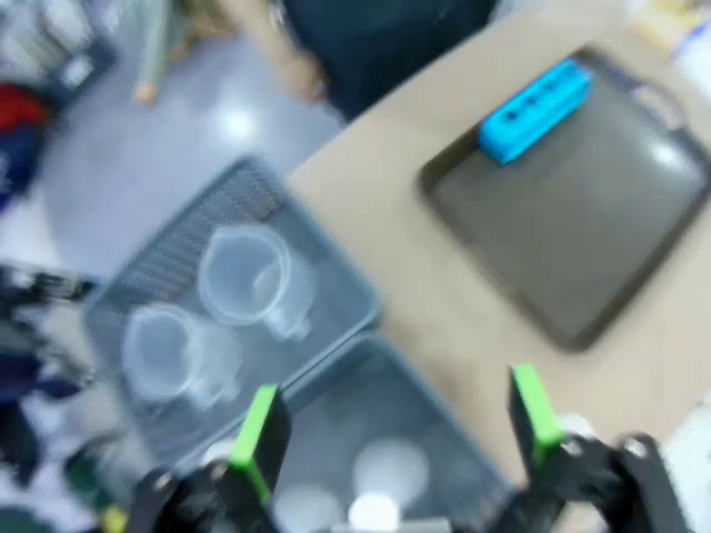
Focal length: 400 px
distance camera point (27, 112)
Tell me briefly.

Along the camera's viewing axis, point (27, 112) is 5.4 ft out.

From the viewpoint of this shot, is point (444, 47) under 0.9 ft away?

No.

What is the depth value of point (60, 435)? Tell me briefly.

From where the picture was taken, point (60, 435) is about 4.6 ft away.

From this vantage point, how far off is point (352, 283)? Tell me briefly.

Measured from the camera, point (352, 283) is 1.6 ft away.

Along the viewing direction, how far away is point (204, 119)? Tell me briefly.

The camera is separated from point (204, 119) by 5.7 ft.

